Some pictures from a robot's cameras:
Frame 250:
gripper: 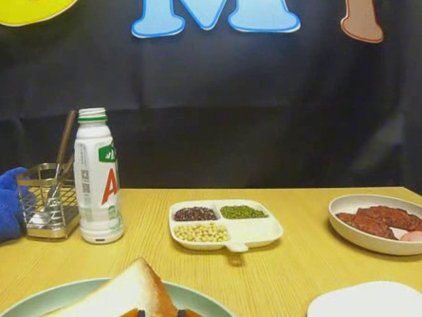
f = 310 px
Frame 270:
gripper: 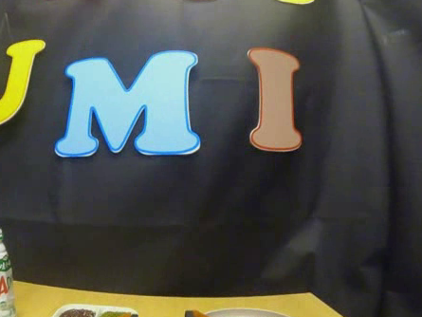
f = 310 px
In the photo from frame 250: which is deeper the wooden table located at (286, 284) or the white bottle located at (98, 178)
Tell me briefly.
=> Farther: the white bottle
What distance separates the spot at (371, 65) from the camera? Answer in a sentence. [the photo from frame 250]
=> I'd say 66.3 cm.
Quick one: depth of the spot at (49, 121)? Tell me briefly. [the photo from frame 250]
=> Roughly 64.2 cm.
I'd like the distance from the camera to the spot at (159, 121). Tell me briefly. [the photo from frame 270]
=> Approximately 72.8 cm.
